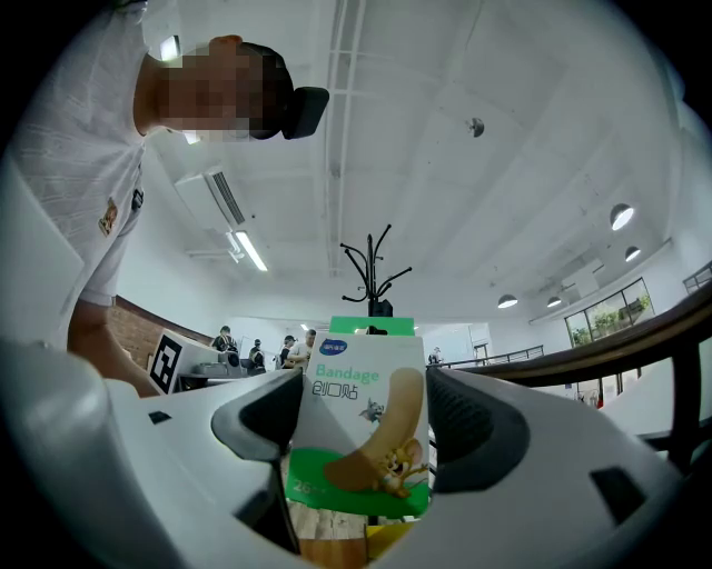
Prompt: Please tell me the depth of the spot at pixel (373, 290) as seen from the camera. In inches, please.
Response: 31.0 in

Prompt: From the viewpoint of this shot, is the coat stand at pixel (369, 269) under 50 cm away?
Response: nope

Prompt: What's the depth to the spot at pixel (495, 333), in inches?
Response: 186.4 in

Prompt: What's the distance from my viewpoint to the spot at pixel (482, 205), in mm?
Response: 2751 mm

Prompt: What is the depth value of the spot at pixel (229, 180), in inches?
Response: 84.4 in

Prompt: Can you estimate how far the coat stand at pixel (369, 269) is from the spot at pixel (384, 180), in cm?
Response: 243.6 cm

